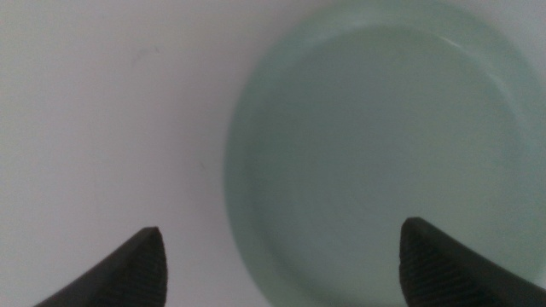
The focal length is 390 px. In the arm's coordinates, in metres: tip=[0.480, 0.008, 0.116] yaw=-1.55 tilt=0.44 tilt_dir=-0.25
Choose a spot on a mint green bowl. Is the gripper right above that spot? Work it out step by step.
Mint green bowl: pixel (387, 132)
Where the gripper would land: (263, 216)
Error right in the image ≈ 0.070 m
Error up in the image ≈ 0.043 m
Image right, in the arm's axes = (cos(yaw), sin(yaw)) = (cos(-1.55), sin(-1.55)) = (0.021, -1.000)
Image up, in the arm's axes = (-sin(yaw), cos(yaw)) = (1.000, 0.021)
Move = error right × image right + error up × image up = 0.070 × (0.021, -1.000) + 0.043 × (1.000, 0.021) = (0.044, -0.069) m
Target = tip + move = (0.480, 0.008) + (0.044, -0.069) = (0.524, -0.061) m
Length of the move = √(0.044² + (-0.069)²) = 0.082 m
Lined up (within 0.02 m)? 0.082 ≥ 0.02, so no
